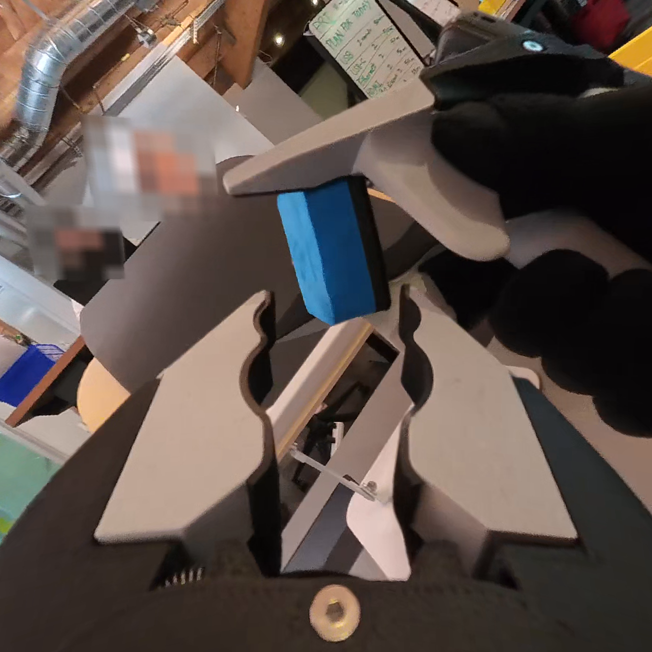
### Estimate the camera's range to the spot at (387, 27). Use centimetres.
119.7 cm

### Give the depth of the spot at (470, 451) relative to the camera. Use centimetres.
7.3 cm

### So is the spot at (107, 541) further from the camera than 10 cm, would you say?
no

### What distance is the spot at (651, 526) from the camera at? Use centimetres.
6.0 cm

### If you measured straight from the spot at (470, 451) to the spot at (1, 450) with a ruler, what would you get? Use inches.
216.1 in

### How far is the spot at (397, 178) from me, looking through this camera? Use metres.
0.113 m

